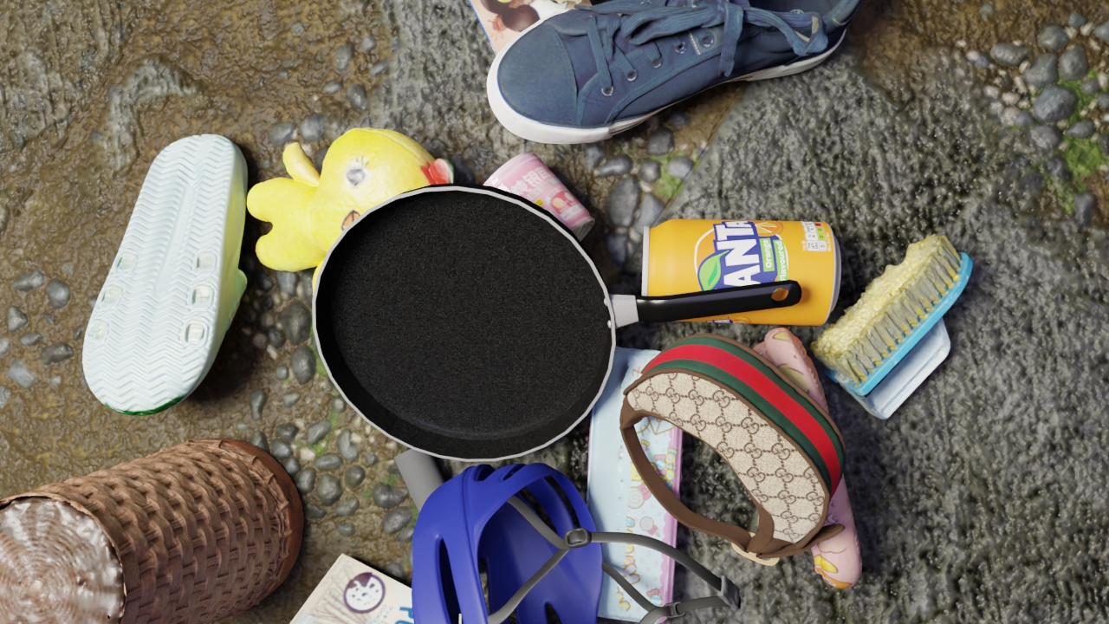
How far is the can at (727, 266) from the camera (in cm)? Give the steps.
Edge pixels: (642, 267), (841, 274)
Actual size parallel to the image plane ≈ 15.3 cm
Size in the image = √((841 − 642)² + (274 − 267)²) = 199 px
Focal length ≈ 800 px
Distance from the camera = focal length × actual size ÷ size in the image = 800 × 15.3 ÷ 199 = 61.5 cm
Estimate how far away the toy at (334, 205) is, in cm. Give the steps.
Edge pixels: (256, 255), (425, 148)
Actual size parallel to the image plane ≈ 16.1 cm
Size in the image = √((425 − 256)² + (255 − 148)²) = 200 px
Distance from the camera = focal length × actual size ÷ size in the image = 800 × 16.1 ÷ 200 = 64.4 cm
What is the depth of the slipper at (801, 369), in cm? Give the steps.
Edge pixels: (776, 328), (849, 588)
Actual size parallel to the image plane ≈ 20.3 cm
Size in the image = √((849 − 776)² + (588 − 328)²) = 270 px
Distance from the camera = focal length × actual size ÷ size in the image = 800 × 20.3 ÷ 270 = 60.1 cm
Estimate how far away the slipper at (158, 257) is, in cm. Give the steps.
Edge pixels: (230, 140), (121, 412)
Actual size parallel to the image plane ≈ 24.6 cm
Size in the image = √((230 − 121)² + (412 − 140)²) = 293 px
Distance from the camera = focal length × actual size ÷ size in the image = 800 × 24.6 ÷ 293 = 67.2 cm
